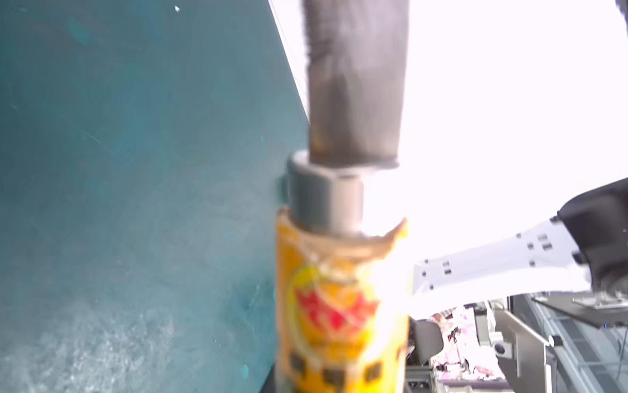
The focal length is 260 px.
What is the Euclidean distance between the held sickle near (339, 334) and the point at (261, 114)? No need to be exact.
=> 14 in
Camera-to-held sickle near (339, 334) range? No need to be exact.
=> 2 in
distance camera the point at (204, 202)
No need to be exact.
=> 10 in
Quick one: depth of the point at (261, 114)? No need to be exact.
=> 15 in
Can you tell how far the point at (528, 166) is from the camera? No need to be exact.
=> 21 in
